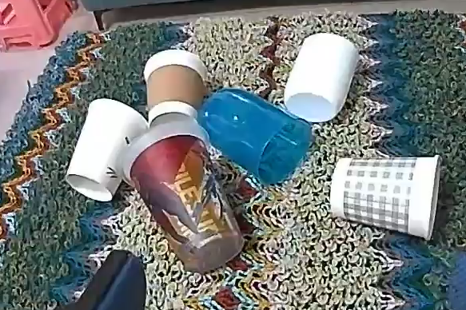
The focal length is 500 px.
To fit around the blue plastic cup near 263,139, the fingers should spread 0.064 metres.
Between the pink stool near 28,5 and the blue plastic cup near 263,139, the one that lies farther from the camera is the pink stool.
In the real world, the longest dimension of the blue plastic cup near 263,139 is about 0.110 metres.
